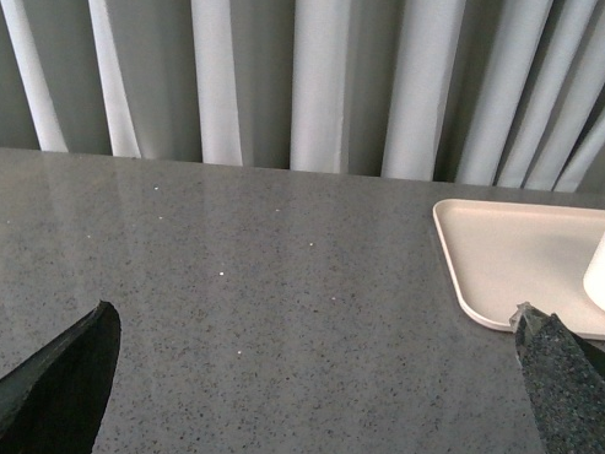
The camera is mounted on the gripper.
- the spot at pixel 523,226 distance from viewpoint: 23.6 inches.
- depth of the spot at pixel 338,212: 24.1 inches.
- the spot at pixel 487,318 vs the spot at pixel 125,10 nearer: The spot at pixel 487,318.
